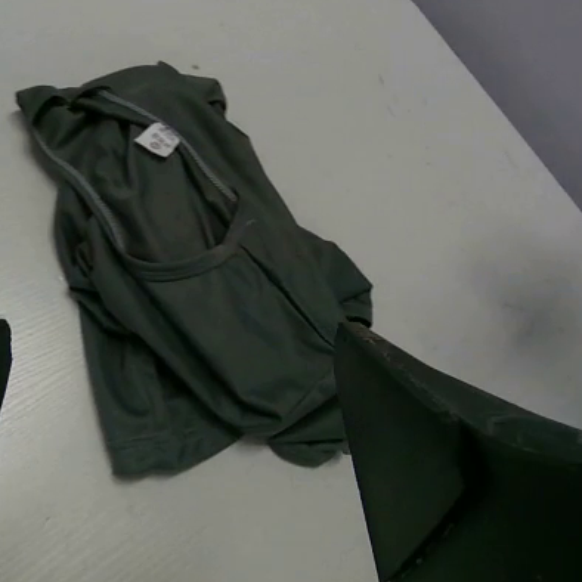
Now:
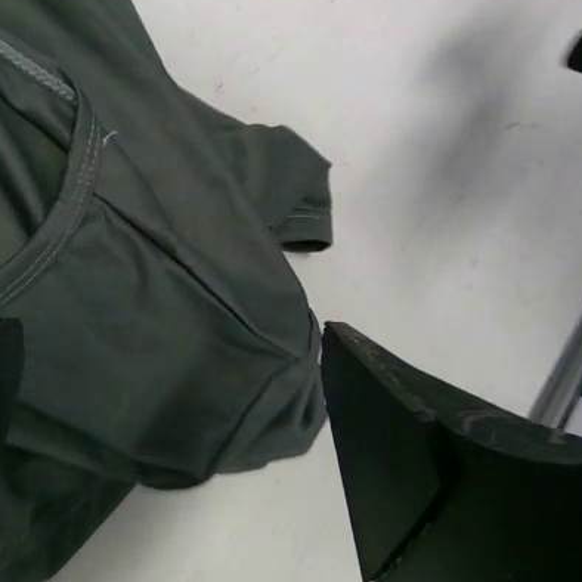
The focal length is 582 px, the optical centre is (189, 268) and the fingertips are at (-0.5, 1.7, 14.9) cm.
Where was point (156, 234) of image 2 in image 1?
[271, 271]
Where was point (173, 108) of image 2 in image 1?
[285, 218]
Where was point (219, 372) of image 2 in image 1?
[299, 358]
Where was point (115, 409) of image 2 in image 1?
[238, 365]
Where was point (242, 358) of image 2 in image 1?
[313, 353]
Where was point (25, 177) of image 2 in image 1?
[209, 229]
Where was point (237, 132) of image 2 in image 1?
[318, 242]
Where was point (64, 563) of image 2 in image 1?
[185, 468]
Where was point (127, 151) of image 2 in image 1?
[259, 231]
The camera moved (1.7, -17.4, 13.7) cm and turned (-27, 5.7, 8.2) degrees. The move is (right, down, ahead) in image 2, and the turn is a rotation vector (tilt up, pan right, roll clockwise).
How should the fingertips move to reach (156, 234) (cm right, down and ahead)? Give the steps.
Match in image 1: (271, 271)
Lens distortion: small
Corrected for the turn = (271, 271) rotated by (27, -5.7, -8.2) degrees = (196, -32)
Disparity in y = -32 − 234 = -266 px
Pixels from centre = -32 − 268 = -300 px
Depth = (focal length × move down − pixels from centre × move ahead) / disparity = (582 × (-17.4) − (-300) × 13.7) / (-266) = (-10126.8 − (-4110)) / (-266) = -6016.8 / (-266) = 22.6 cm
Right of the camera = (x − centre x) × depth / focal length = (156 − 189) × 22.6 / 582 = -1.3 cm
Down from the camera = (y − centre y) × depth / focal length = (234 − 268) × 22.6 / 582 = -1.3 cm
Offset = (right, down, depth) − fingertips = (-1.3, -1.3, 22.6) − (-0.5, 1.7, 14.9) = (-0.8, -3.0, 7.7) cm
Would the fingertips close on that exact spot? no
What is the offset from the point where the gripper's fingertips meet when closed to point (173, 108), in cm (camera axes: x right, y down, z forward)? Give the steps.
Match in image 1: (285, 218)
Lens distortion: small
Corrected for the turn = (285, 218) rotated by (27, -5.7, -8.2) degrees = (206, -103)
Disparity in y = -103 − 108 = -211 px
Pixels from centre = -103 − 268 = -371 px
Depth = (focal length × move down − pixels from centre × move ahead) / disparity = (582 × (-17.4) − (-371) × 13.7) / (-211) = (-10126.8 − (-5082.7)) / (-211) = -5044.1 / (-211) = 23.9 cm
Right of the camera = (x − centre x) × depth / focal length = (173 − 189) × 23.9 / 582 = -0.7 cm
Down from the camera = (y − centre y) × depth / focal length = (108 − 268) × 23.9 / 582 = -6.6 cm
Offset = (right, down, depth) − fingertips = (-0.7, -6.6, 23.9) − (-0.5, 1.7, 14.9) = (-0.2, -8.3, 9.0) cm
Would the fingertips close on that exact spot? no
